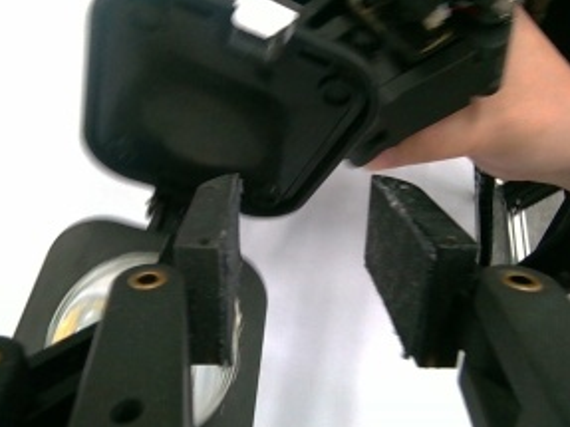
From this photo, how wide is the black lid at (217, 102)? Measure in m. Digits only. 0.073
What's the camera depth reading for the black lid at (217, 102)? Measure in m. Digits only. 0.116
